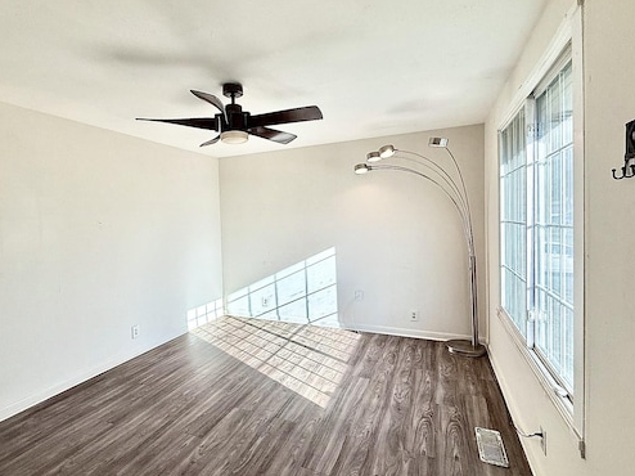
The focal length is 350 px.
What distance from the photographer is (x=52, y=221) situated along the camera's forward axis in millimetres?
2891

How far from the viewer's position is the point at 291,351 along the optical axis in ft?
13.1

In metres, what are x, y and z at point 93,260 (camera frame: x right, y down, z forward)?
(-2.25, 0.23, 3.27)

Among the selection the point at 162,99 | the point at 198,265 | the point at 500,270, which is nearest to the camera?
the point at 162,99

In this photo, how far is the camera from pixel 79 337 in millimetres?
3124

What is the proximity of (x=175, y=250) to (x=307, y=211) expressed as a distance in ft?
6.04

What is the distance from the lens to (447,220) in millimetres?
4287

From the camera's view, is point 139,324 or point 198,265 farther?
point 198,265

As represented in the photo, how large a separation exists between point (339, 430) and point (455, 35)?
8.61 feet

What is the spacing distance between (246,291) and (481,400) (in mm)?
3367

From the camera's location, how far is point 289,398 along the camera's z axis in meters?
2.97

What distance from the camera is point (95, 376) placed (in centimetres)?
327

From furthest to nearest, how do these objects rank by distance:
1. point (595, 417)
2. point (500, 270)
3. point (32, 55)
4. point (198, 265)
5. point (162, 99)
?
point (198, 265)
point (500, 270)
point (162, 99)
point (32, 55)
point (595, 417)

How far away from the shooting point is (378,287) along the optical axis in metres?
4.59

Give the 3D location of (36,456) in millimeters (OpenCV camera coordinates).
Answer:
(-1863, 1442, 2154)

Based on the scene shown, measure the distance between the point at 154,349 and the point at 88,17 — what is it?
350 centimetres

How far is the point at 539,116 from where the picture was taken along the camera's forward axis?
227 cm

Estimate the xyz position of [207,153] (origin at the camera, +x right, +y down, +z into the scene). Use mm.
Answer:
(-1607, -1215, 4875)

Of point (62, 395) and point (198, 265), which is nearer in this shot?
point (62, 395)

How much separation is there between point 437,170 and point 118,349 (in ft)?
13.5

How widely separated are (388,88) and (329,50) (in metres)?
0.84

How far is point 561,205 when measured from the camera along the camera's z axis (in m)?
1.93

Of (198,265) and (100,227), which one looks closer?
(100,227)
